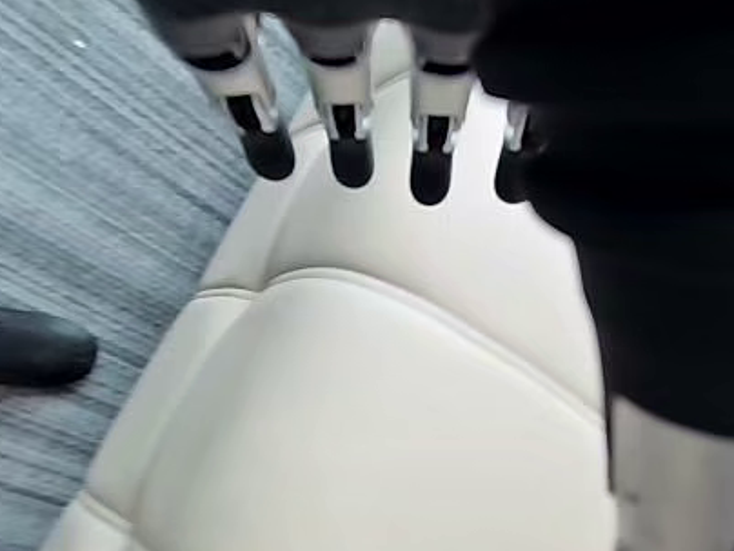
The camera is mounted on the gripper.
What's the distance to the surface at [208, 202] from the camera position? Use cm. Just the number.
63.7

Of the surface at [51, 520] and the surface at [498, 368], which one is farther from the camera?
surface at [51, 520]

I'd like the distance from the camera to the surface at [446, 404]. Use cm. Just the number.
30.0

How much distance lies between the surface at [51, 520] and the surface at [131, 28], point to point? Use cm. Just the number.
49.4

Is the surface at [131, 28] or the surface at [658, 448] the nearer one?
surface at [658, 448]

